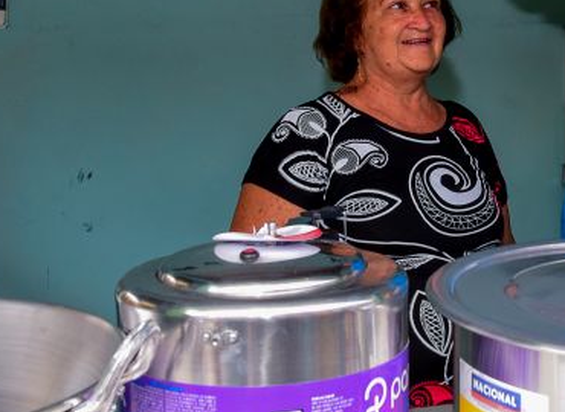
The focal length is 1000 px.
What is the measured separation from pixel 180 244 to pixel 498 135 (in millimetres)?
1125

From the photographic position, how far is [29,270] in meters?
3.00

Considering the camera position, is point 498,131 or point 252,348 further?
point 498,131

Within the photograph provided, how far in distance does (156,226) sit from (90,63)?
533 millimetres

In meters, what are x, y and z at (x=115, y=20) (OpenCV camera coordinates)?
(-0.50, -0.55, 2.96)

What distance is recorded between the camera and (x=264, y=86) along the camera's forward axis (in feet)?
10.2

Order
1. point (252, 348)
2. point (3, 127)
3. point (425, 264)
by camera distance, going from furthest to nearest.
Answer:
point (3, 127)
point (425, 264)
point (252, 348)

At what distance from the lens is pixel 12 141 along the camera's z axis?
9.63ft

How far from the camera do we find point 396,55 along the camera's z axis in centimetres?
216

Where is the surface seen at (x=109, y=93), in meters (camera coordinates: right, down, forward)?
(-0.52, -0.34, 2.99)

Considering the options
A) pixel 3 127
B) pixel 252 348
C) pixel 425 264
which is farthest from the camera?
pixel 3 127

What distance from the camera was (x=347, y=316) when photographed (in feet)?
2.70

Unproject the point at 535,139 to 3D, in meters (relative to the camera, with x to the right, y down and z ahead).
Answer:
(0.86, -0.23, 3.37)

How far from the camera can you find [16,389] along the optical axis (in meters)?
0.94

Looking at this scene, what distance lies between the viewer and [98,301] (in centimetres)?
305

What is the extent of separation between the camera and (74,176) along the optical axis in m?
2.99

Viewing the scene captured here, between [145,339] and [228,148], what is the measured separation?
2.34m

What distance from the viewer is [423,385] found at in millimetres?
1899

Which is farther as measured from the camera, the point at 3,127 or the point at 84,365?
the point at 3,127

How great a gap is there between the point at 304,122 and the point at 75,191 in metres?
1.12

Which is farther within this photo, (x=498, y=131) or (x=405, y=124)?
(x=498, y=131)

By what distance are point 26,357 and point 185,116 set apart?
217 centimetres

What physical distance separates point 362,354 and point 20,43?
2301 millimetres
